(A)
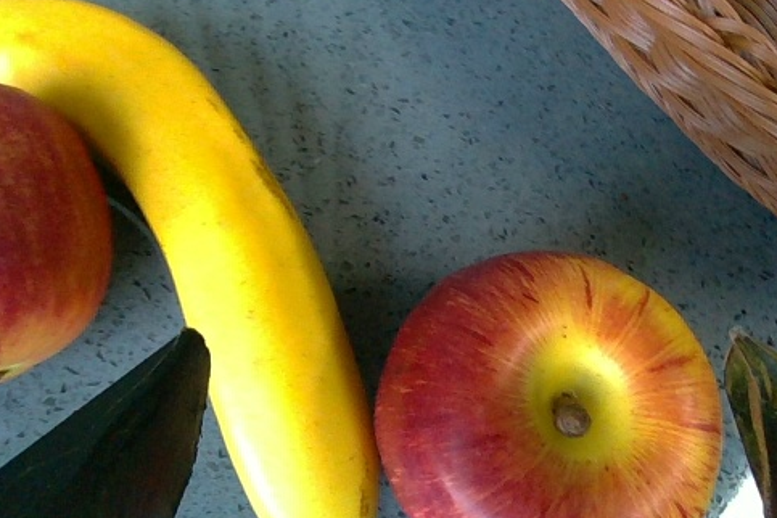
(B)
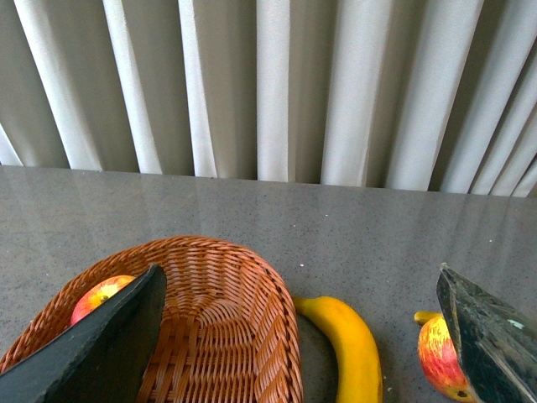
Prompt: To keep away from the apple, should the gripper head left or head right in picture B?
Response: right

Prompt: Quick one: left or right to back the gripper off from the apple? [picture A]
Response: left

